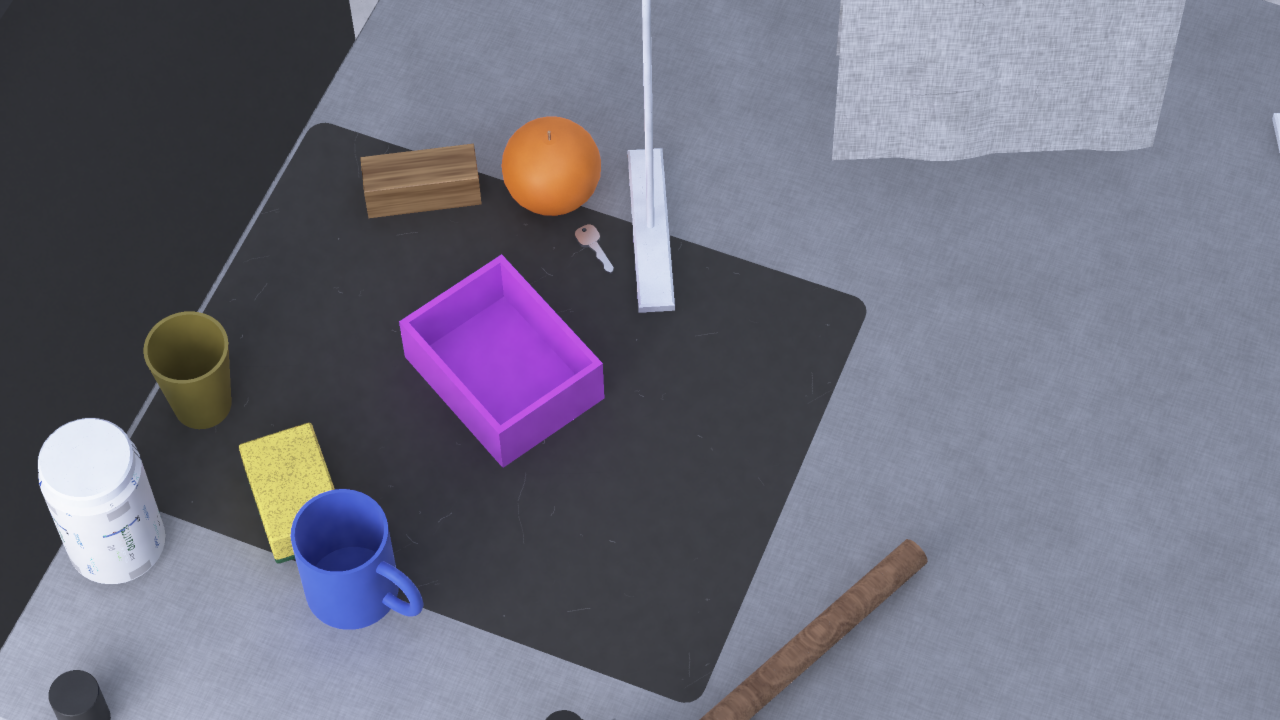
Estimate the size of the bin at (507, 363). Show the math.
Actual size ≈ 14.6 cm
Edges: (444, 292), (562, 426)
Size in the image = √((562 − 444)² + (426 − 292)²) = 179 px
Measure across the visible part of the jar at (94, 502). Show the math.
Actual size ≈ 7.5 cm
Edges: (53, 517), (148, 484)
Size in the image = √((148 − 53)² + (517 − 484)²) = 101 px
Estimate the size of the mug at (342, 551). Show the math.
Actual size ≈ 11.2 cm
Edges: (317, 495), (374, 622)
Size in the image = √((374 − 317)² + (622 − 495)²) = 139 px
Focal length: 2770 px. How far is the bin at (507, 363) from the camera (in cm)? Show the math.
Depth = focal length × actual size / size in the image = 2770 × 14.6 / 179 = 225.9 cm
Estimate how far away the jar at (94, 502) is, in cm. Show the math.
Depth = focal length × actual size / size in the image = 2770 × 7.5 / 101 = 205.7 cm
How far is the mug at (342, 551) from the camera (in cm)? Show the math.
Depth = focal length × actual size / size in the image = 2770 × 11.2 / 139 = 223.2 cm
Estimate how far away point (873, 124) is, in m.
2.207
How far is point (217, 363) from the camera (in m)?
2.234
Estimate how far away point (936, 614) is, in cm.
214.6
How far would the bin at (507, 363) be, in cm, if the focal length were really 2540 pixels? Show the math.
Depth = focal length × actual size / size in the image = 2540 × 14.6 / 179 = 207.2 cm
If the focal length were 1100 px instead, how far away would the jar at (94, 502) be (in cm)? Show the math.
Depth = focal length × actual size / size in the image = 1100 × 7.5 / 101 = 81.7 cm
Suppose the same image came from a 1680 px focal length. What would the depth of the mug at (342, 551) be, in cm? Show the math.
Depth = focal length × actual size / size in the image = 1680 × 11.2 / 139 = 135.4 cm
